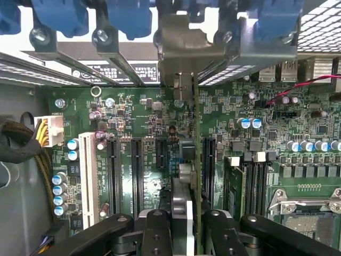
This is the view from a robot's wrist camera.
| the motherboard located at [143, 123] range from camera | 7.1 inches |
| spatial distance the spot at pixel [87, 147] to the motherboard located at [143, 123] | 1.9 inches |
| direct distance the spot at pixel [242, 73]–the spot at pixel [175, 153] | 3.7 inches |
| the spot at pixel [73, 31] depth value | 2.4 inches |
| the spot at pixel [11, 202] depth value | 5.6 inches |
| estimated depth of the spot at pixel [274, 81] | 6.5 inches |
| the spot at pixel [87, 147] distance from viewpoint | 6.6 inches |
